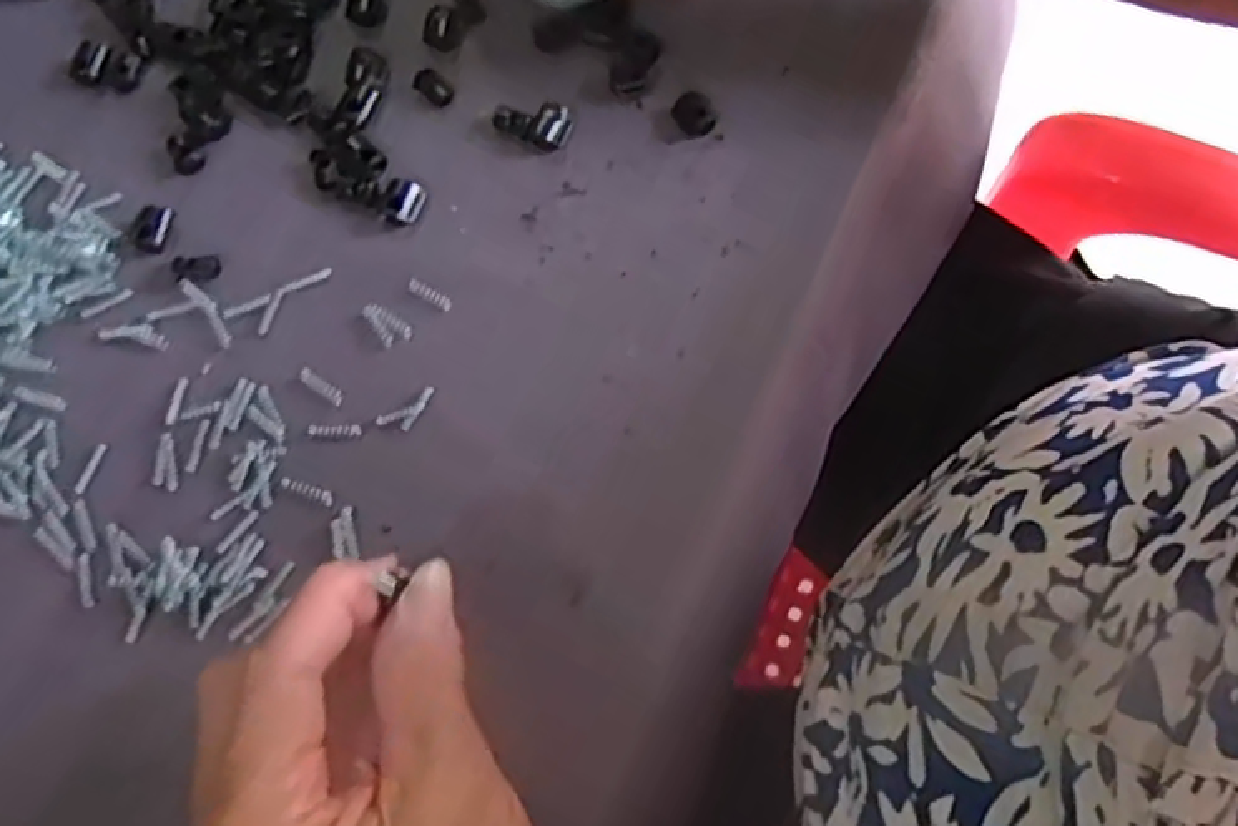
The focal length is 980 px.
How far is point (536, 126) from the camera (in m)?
0.35
